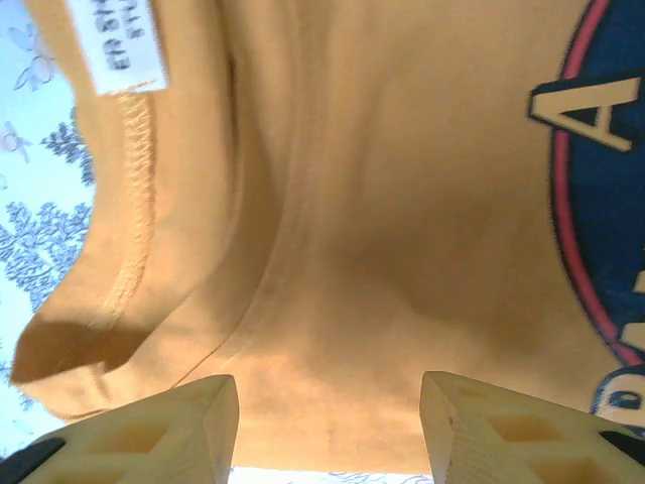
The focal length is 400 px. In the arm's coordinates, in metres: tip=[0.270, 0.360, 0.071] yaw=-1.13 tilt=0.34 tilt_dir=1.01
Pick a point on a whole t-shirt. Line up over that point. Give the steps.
Whole t-shirt: at (364, 176)
Spot straight below the gripper: (344, 347)
Error right in the picture ~ 0.006 m
Error up in the picture ~ 0.050 m
Picture right, in the arm's axes = (cos(yaw), sin(yaw)) = (cos(-1.13), sin(-1.13)) = (0.427, -0.904)
Picture up, in the arm's axes = (-sin(yaw), cos(yaw)) = (0.904, 0.427)
Move = error right * picture right + error up * picture up = 0.006 * (0.427, -0.904) + 0.050 * (0.904, 0.427) = (0.048, 0.016) m
New position = tip + move = (0.270, 0.360) + (0.048, 0.016) = (0.318, 0.376) m
Length of the move = sqrt(0.048**2 + 0.016**2) = 0.051 m
Lined up before moving (within 0.02 m)? 0.051 >= 0.02, so no
